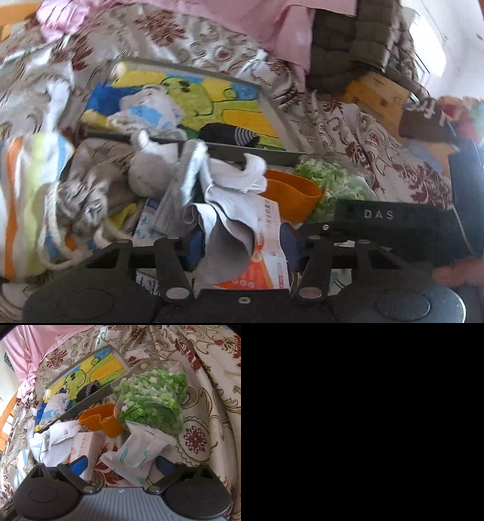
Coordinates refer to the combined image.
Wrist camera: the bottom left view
Find the distance between the floral bedspread at x=210, y=415 and the camera. I need it in centimeters.
10.9 centimetres
Is the distance from the camera to the surface at x=104, y=468 greater than the distance to the blue-white cloth at x=54, y=406?
No
What is the distance between the camera and the tray at x=78, y=406? I need it in centimeters.
26.4 centimetres
Estimate depth: the sock at x=88, y=390. I need it in centimeters.
26.7 centimetres
Checking: how far is the surface at x=189, y=429 from my camera right now? I need it in centimeters.
14.9 centimetres
Tell me how much more distant the surface at x=124, y=362 is than the surface at x=172, y=393. I need it in centimeters.
14.4 centimetres
How far away from the viewer does the surface at x=141, y=479 sit? I need it in centimeters.
14.8 centimetres
